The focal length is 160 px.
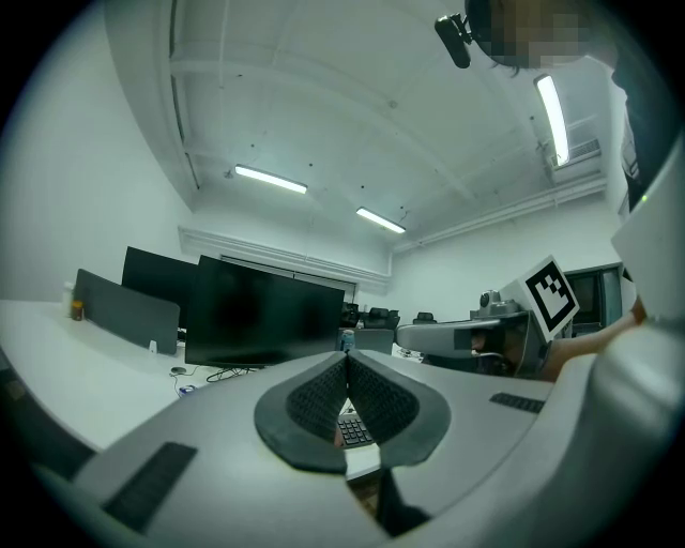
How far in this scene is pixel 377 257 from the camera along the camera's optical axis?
4.67 meters

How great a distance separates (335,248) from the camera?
413.6 cm

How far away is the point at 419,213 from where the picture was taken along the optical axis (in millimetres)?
3506

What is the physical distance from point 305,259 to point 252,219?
1.56 metres

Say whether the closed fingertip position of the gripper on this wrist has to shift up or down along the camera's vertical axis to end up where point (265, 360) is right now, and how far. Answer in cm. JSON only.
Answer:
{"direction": "down", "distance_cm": 28.3}

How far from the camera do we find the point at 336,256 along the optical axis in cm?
413.8

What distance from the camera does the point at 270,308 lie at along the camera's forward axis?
22.23 inches

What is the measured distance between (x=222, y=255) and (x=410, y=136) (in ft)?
14.10

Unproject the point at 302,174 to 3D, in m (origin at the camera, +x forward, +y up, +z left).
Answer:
(2.876, 1.932, 0.825)

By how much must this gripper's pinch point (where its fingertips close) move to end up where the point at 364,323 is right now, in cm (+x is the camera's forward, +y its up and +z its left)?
(279.3, -90.4, -37.0)

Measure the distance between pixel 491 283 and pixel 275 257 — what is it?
433.0 cm

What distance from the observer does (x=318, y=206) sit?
3.76 m

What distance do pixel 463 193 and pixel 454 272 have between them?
5.299 feet

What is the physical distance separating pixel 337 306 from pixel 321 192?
3204mm

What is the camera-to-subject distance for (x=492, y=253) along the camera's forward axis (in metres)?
2.30

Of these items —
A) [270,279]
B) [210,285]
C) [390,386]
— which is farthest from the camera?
[270,279]

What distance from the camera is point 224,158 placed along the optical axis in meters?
2.39

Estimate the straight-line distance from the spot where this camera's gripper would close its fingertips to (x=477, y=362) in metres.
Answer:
0.14

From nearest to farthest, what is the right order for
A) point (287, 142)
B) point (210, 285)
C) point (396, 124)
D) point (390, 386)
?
1. point (390, 386)
2. point (210, 285)
3. point (396, 124)
4. point (287, 142)

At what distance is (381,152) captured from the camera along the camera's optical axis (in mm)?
2225

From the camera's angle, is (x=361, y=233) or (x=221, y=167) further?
(x=361, y=233)

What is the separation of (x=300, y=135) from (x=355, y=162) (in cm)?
102.7

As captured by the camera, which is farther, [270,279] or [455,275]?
[455,275]

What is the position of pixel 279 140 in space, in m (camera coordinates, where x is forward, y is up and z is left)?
(2.149, 2.191, 1.065)

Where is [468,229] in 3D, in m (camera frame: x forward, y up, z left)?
(2.732, 0.859, -2.495)

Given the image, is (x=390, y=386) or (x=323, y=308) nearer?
(x=390, y=386)

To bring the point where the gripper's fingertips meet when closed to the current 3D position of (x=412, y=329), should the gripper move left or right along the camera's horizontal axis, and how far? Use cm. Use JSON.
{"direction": "right", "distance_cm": 5.8}
